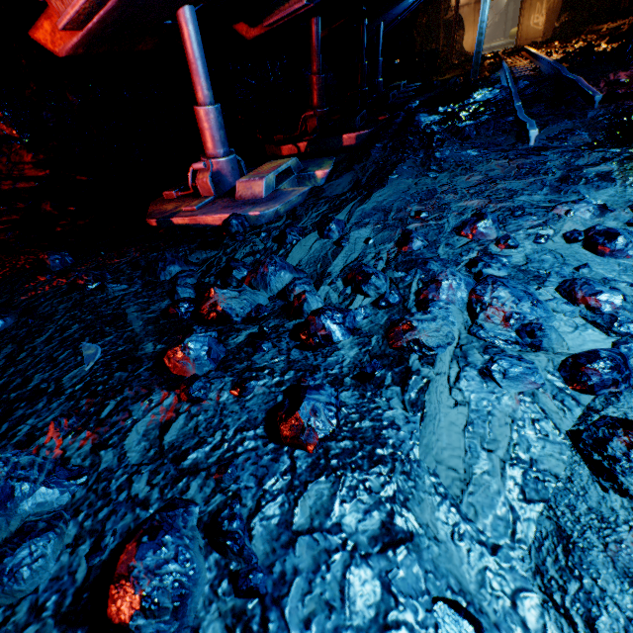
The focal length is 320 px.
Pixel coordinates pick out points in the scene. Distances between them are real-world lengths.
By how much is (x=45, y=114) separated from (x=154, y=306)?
3.58 m

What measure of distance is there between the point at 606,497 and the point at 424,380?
542mm

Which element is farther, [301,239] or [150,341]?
[301,239]

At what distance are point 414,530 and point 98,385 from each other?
51.3 inches

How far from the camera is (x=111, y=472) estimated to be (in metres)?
1.01

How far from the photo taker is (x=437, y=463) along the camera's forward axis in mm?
953

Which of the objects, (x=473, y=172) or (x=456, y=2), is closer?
(x=473, y=172)

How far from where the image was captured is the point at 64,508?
93 centimetres

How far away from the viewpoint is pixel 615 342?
1.21 metres

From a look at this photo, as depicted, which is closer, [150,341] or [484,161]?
[150,341]

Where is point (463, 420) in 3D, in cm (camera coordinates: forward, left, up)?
(104, -48, -34)

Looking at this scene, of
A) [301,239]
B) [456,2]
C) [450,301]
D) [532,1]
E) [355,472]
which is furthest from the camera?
[532,1]

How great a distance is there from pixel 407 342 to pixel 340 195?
2.19 meters

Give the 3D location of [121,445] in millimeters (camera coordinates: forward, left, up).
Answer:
(1092, 674, -445)

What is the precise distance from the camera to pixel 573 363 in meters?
1.12

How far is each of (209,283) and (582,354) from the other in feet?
6.56

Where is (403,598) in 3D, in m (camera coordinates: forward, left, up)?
(0.67, -0.18, -0.60)

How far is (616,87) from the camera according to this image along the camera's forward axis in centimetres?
466

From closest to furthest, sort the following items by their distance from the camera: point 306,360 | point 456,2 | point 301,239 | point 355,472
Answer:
1. point 355,472
2. point 306,360
3. point 301,239
4. point 456,2

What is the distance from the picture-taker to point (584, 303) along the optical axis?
1.36 meters

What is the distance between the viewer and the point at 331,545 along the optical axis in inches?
30.1

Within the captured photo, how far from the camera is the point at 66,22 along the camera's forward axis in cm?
216

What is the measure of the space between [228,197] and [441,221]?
7.17 feet
